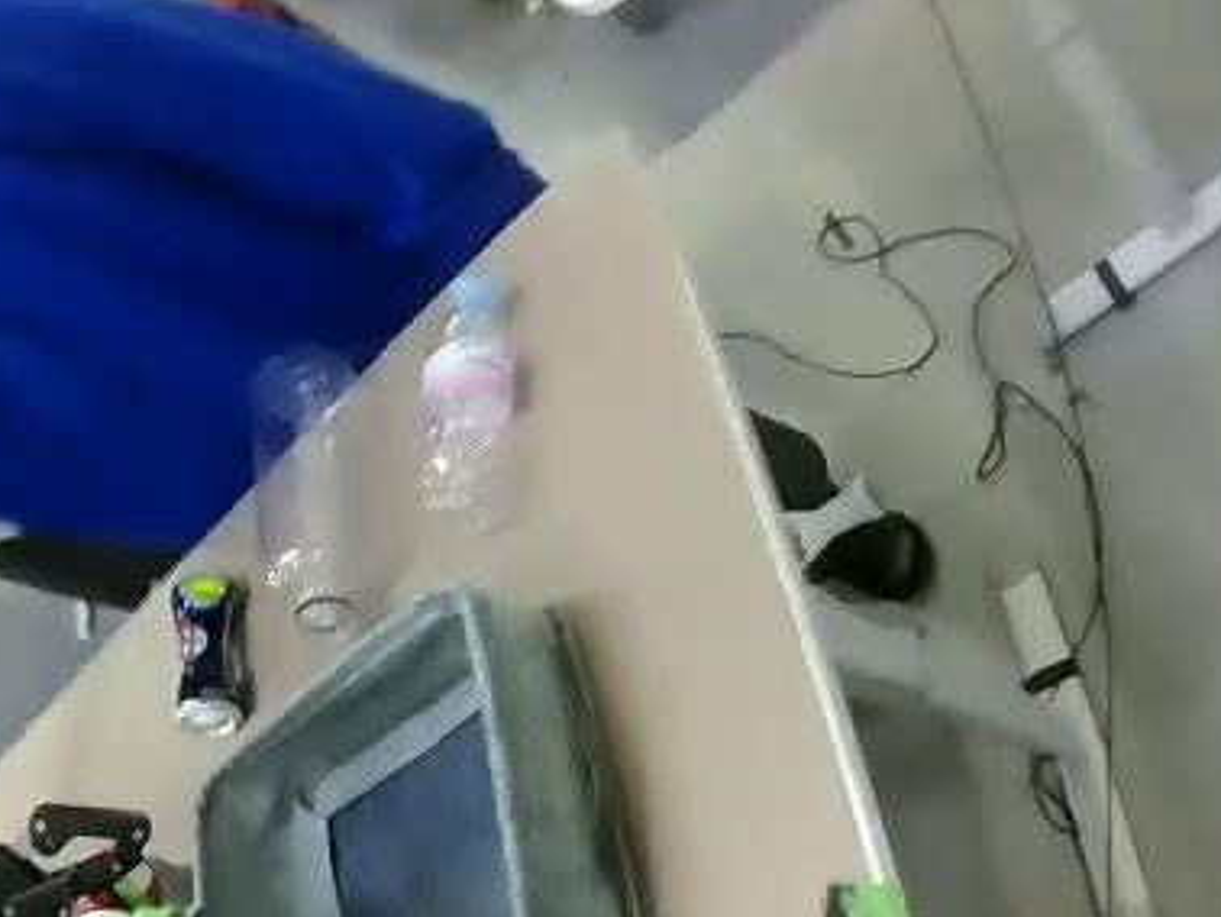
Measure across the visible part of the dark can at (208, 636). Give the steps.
True span ≈ 12.9 cm
Endpoints: (207, 575), (212, 734)
Apparent span = sqrt((212 - 207)^2 + (734 - 575)^2) = 159 px
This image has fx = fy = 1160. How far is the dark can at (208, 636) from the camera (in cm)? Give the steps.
Distance = focal length * true span / apparent span = 1160 * 12.9 / 159 = 94.1 cm
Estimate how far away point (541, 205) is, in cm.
76.5
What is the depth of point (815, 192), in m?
1.63
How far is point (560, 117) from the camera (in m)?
2.22
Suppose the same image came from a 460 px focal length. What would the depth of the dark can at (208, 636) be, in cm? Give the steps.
Distance = focal length * true span / apparent span = 460 * 12.9 / 159 = 37.3 cm
